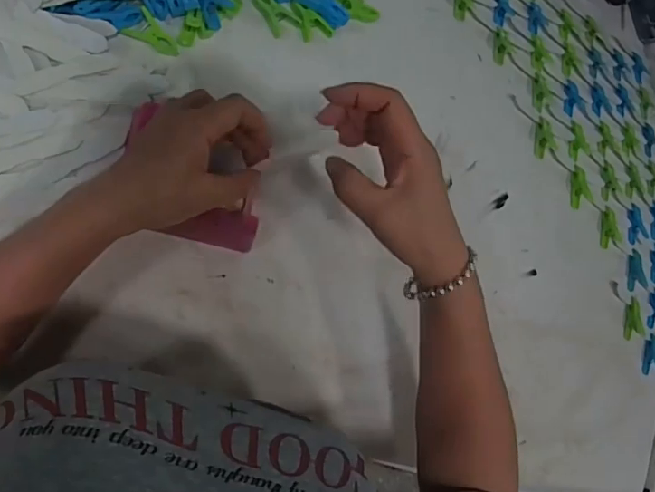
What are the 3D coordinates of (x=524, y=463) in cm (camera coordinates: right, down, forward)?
(23.5, 22.0, 56.9)

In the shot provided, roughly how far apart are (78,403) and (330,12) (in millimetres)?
437

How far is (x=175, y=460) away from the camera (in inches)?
9.50

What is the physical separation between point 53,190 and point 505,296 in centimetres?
44.8

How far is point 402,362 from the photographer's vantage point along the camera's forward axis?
19.88 inches

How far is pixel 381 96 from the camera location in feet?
1.132

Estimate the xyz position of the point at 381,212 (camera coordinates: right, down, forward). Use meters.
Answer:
(0.035, -0.022, 0.351)

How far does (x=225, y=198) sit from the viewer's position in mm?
378

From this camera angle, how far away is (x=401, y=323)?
0.510m

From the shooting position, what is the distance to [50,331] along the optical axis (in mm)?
375

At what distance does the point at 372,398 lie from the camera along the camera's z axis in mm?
485

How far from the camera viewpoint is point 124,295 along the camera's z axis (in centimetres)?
40.5

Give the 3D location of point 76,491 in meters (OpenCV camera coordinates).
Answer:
(-0.104, 0.103, 0.201)

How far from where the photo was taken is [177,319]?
420 mm
